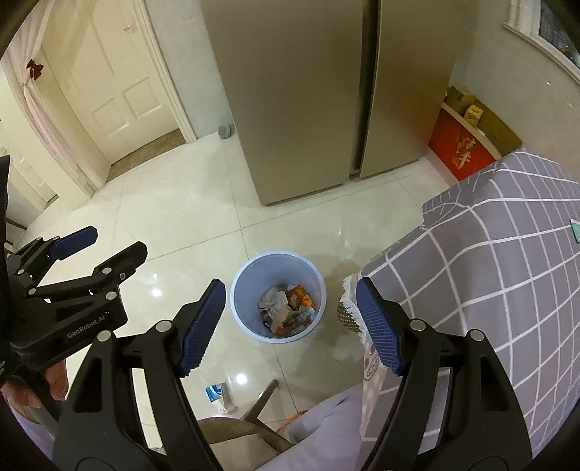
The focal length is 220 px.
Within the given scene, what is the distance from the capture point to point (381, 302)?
0.291 feet

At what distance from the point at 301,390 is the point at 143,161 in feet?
5.428

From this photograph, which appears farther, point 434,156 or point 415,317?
point 434,156

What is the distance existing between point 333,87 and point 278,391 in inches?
39.28

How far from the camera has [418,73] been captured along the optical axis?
0.574m

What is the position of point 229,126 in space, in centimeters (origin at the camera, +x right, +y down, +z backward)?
(-39.3, -62.2, -129.6)

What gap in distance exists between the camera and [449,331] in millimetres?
87

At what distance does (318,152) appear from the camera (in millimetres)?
792

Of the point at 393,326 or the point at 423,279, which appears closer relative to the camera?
the point at 393,326

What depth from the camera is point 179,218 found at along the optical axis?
101.1 cm

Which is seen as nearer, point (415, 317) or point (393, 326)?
point (393, 326)

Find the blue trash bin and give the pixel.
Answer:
(254,326)

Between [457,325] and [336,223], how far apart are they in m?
0.843

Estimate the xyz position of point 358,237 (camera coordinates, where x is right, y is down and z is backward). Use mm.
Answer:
(273, 53, -879)

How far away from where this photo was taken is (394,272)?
0.493ft

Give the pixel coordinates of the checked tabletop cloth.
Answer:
(508, 261)

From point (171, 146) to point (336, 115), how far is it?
1.199 meters

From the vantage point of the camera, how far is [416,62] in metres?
0.533

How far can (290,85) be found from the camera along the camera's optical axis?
537 millimetres
